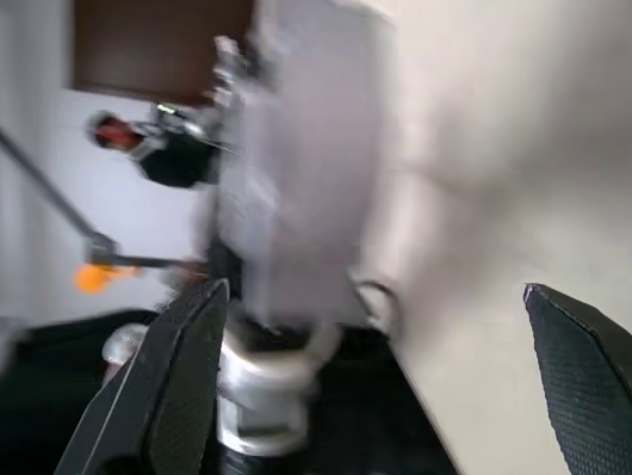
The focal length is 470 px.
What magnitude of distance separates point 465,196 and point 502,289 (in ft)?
0.171

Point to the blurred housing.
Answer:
[309, 155]

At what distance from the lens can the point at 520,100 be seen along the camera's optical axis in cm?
19.5

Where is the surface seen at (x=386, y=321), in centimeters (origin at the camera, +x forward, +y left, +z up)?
(31.1, -4.7, -5.5)

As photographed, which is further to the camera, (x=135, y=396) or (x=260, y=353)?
(x=260, y=353)

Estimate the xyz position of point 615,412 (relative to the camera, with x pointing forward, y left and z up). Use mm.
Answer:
(71, -45, -26)

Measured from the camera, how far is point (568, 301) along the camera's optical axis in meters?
0.090

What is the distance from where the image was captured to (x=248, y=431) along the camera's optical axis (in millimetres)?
262

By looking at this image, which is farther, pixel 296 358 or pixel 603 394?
pixel 296 358

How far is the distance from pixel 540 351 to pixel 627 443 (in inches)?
1.11

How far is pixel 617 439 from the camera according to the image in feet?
0.231

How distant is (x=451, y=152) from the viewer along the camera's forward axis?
244mm

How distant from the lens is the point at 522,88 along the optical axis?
0.193 metres

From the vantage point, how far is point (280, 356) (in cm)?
23.6

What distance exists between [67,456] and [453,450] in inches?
8.47

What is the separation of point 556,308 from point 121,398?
0.253 feet

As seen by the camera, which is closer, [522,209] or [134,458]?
[134,458]

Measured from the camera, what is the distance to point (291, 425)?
27.0 centimetres
